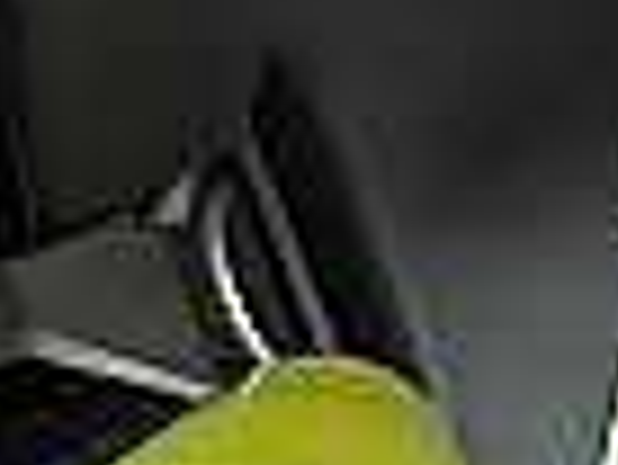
**Question:** So how far is pixel (577, 281) from pixel (380, 129), in centimeters?
**Answer:** Around 12.1 cm.

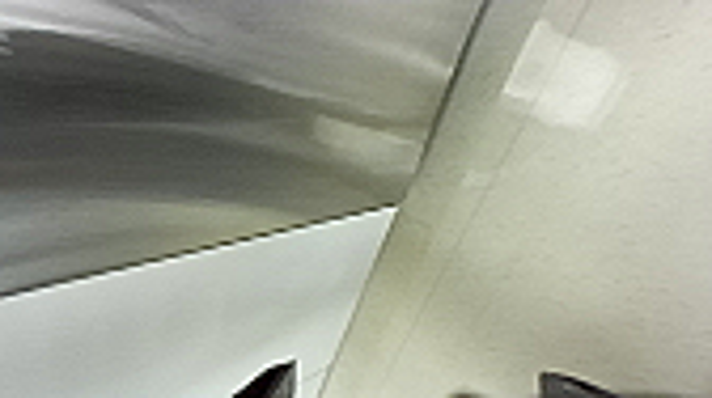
**Question:** So how far is pixel (230, 251) from pixel (438, 349), in centimeters?
**Answer:** Around 54.7 cm.

